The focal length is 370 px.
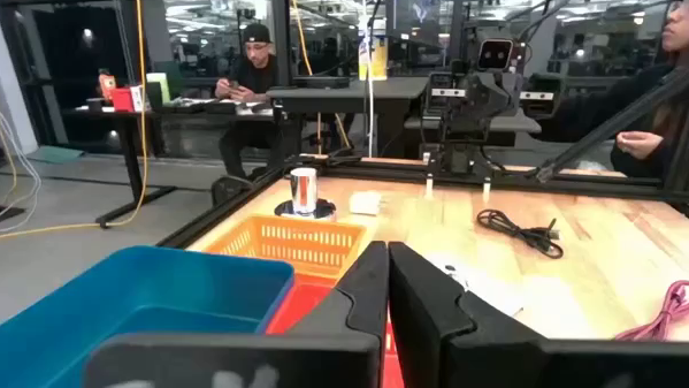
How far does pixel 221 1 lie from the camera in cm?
311.3

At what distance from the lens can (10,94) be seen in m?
3.40

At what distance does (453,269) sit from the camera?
413 mm

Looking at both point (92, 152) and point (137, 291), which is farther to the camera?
point (92, 152)

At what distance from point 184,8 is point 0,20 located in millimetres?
1694

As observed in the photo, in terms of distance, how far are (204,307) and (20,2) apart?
4.43 meters

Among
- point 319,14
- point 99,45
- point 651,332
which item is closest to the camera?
point 651,332

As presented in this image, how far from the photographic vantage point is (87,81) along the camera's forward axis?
11.397 feet

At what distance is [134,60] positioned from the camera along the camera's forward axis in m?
3.14

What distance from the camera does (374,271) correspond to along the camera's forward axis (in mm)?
83

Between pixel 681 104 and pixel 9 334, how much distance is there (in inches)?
36.54

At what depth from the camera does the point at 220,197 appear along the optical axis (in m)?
0.66

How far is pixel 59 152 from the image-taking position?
3697 millimetres

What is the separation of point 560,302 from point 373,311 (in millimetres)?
388

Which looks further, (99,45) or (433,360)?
(99,45)

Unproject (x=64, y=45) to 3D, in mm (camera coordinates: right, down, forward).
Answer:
(-2581, -1370, 3388)

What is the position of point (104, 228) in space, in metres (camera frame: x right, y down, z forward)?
(-1.570, 0.226, 2.402)

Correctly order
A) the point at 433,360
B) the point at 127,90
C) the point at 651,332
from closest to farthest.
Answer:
the point at 433,360
the point at 651,332
the point at 127,90

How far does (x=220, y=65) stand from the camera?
3252 millimetres

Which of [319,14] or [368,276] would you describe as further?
[319,14]

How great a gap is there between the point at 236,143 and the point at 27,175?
2684 millimetres

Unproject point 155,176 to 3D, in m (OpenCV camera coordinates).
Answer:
(-1.707, -0.156, 3.345)

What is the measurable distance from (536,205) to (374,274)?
625 millimetres
